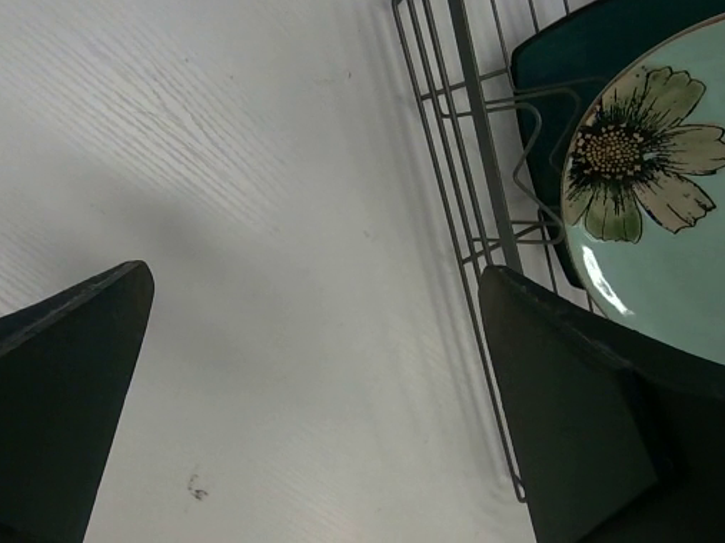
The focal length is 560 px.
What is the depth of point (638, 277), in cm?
30.4
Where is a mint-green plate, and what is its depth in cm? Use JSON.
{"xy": [679, 182], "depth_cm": 27.2}
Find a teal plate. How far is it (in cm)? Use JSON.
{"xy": [585, 49], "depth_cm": 32.7}
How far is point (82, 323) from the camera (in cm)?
10.9
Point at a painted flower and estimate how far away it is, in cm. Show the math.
Pixel: (635, 156)
Opposite edges: (578, 132), (700, 175)
Apparent span = √((700 − 578)² + (175 − 132)²) = 129 px
Actual span ≈ 6.0 cm
Depth = focal length × actual span ÷ apparent span = 560 × 6.0 ÷ 129 = 26.0 cm
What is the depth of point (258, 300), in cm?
33.8
